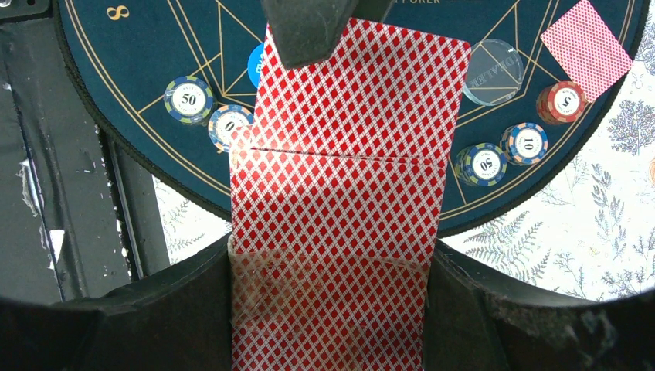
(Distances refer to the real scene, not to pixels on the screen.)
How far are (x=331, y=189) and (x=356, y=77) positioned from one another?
1.36 inches

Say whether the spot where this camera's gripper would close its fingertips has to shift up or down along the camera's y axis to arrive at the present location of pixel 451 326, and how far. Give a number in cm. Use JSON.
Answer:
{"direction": "down", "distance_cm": 1.8}

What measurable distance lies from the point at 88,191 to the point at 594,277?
1.685 feet

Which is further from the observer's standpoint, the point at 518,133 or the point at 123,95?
the point at 518,133

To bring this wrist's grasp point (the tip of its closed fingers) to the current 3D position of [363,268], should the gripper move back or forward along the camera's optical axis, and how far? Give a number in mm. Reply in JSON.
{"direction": "back", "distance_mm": 42}

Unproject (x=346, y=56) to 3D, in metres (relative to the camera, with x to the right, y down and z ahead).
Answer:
(0.005, -0.039, 0.099)

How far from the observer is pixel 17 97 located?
0.29m

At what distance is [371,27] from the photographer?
3.90 inches

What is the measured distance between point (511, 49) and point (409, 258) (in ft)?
1.02

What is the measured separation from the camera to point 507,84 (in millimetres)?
327

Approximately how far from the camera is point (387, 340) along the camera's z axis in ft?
0.36

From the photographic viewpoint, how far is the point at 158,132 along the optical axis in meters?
0.30

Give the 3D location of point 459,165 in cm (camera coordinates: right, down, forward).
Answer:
(12.4, -2.3, 32.1)

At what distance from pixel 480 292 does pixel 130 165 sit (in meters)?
0.33

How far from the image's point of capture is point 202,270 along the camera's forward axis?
91 millimetres

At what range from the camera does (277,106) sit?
0.330 feet

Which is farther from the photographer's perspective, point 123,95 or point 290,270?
point 123,95

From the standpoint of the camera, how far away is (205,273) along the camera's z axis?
0.296 feet

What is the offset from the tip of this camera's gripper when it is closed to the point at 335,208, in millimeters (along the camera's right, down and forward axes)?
(2, -12, -45)

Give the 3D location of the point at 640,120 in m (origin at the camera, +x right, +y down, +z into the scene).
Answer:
(0.330, -0.074, 0.352)

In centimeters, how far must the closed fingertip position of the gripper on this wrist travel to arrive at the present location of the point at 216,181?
19.2

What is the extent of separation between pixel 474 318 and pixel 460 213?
0.910ft

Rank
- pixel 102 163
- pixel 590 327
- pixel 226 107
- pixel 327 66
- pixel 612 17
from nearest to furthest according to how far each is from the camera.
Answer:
pixel 590 327 < pixel 327 66 < pixel 226 107 < pixel 102 163 < pixel 612 17

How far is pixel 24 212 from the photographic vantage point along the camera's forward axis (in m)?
0.29

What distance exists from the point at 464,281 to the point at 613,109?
0.39 m

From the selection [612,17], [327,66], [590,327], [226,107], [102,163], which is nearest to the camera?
[590,327]

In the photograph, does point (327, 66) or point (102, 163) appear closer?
point (327, 66)
